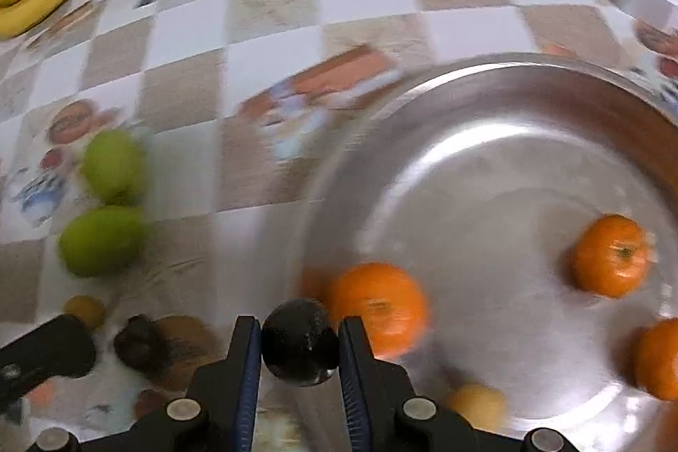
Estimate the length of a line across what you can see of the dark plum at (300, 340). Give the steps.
Actual span ≈ 2.7 cm
Opposite edges: (300, 298), (300, 386)
Span in the image = 386 − 298 = 88 px
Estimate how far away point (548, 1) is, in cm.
22.5
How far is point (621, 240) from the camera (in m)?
0.14
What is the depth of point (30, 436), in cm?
21.2
